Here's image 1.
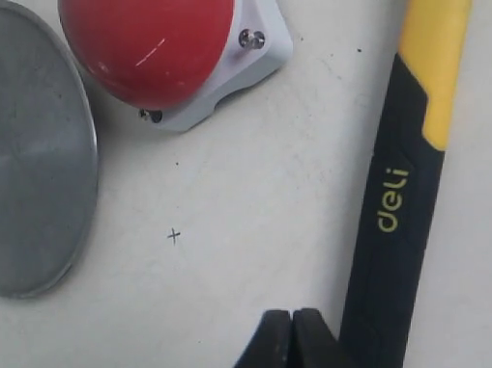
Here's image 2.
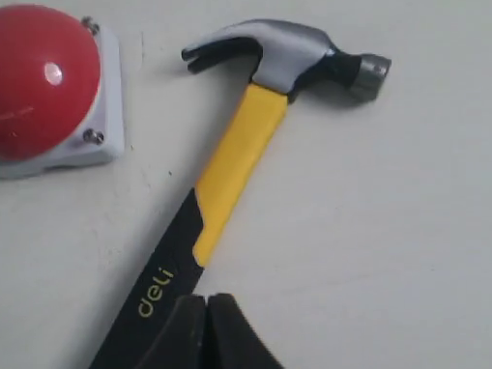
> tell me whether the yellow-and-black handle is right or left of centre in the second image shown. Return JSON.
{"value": "left"}
